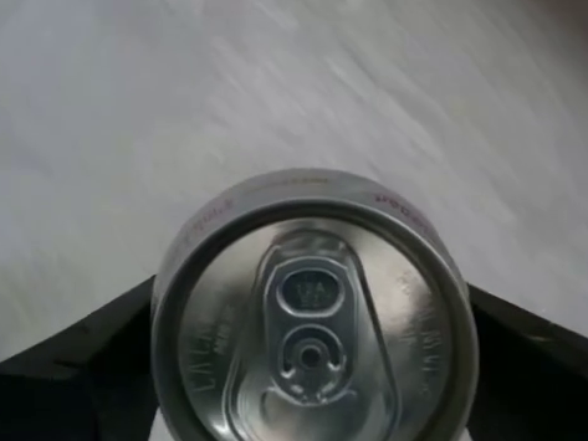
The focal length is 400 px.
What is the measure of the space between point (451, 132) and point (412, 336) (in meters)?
0.142

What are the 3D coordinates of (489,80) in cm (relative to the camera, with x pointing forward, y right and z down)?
(19.1, 9.0, -6.5)

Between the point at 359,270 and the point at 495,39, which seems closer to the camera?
the point at 359,270

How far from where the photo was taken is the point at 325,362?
0.246ft

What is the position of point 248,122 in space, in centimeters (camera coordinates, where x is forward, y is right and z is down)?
(19.1, -2.2, -4.7)

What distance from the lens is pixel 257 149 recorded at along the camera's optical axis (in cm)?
19.2

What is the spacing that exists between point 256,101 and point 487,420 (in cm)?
15.6

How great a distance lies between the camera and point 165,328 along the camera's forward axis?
73mm

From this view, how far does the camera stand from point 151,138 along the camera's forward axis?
190 millimetres

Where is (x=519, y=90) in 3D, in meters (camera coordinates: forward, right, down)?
(0.192, 0.104, -0.060)

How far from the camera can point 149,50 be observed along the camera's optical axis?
187mm

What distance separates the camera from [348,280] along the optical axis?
0.074m

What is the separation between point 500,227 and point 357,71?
10.0 centimetres

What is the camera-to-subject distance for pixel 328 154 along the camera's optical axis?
19.2cm

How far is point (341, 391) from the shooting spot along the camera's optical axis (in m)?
0.076

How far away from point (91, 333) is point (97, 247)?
14.2 centimetres

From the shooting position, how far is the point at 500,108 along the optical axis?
19.2 cm

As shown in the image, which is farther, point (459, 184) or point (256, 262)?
point (459, 184)

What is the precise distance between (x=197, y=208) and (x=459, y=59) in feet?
0.464

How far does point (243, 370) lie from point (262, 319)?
1.1cm

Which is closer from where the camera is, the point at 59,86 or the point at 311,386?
the point at 311,386
